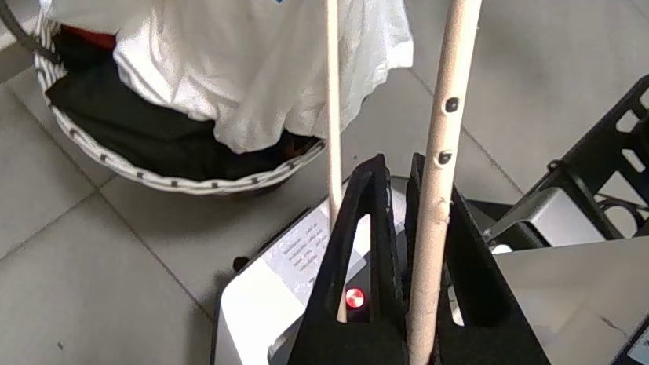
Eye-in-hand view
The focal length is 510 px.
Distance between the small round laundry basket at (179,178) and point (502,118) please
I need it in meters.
0.721
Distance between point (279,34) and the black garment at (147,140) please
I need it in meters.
0.228
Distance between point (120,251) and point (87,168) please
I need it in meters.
0.151
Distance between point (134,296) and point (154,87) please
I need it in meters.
0.433
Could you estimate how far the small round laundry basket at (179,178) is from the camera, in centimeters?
59.9
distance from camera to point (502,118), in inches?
41.6
